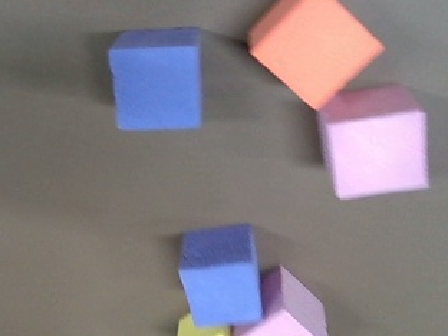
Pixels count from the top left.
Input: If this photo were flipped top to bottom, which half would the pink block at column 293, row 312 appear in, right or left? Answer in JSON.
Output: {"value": "right"}
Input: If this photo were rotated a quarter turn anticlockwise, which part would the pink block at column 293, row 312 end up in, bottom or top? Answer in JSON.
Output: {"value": "top"}
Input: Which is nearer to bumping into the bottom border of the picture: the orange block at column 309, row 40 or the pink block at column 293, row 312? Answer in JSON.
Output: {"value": "the pink block"}
